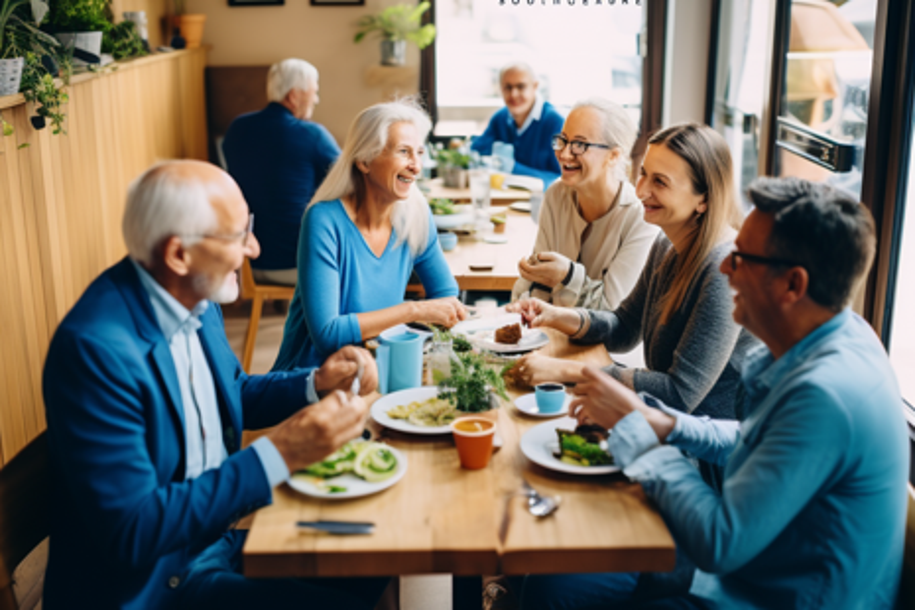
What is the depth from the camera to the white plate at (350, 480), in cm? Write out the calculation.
Opposite edges: (286, 483), (406, 458)
Actual size across the view ≈ 20.1 cm
Size in pixels = sqrt((406 - 286)^2 + (483 - 458)^2) = 123 px
Focal length ≈ 840 px
Distance from the camera = focal length * actual size / size in pixels = 840 * 20.1 / 123 = 137.3 cm
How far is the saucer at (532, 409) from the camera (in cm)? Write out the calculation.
Opposite edges: (513, 404), (569, 404)
Actual size across the view ≈ 11.3 cm
Size in pixels = 569 - 513 = 56 px
Distance from the camera = focal length * actual size / size in pixels = 840 * 11.3 / 56 = 169.5 cm
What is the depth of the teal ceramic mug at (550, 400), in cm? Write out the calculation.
Opposite edges: (535, 396), (565, 396)
Actual size across the view ≈ 6.1 cm
Size in pixels = 565 - 535 = 30 px
Distance from the camera = focal length * actual size / size in pixels = 840 * 6.1 / 30 = 170.8 cm
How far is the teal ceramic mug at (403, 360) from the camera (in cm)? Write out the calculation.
Opposite edges: (400, 326), (400, 390)
Actual size across the view ≈ 13.5 cm
Size in pixels = 390 - 326 = 64 px
Distance from the camera = focal length * actual size / size in pixels = 840 * 13.5 / 64 = 177.2 cm
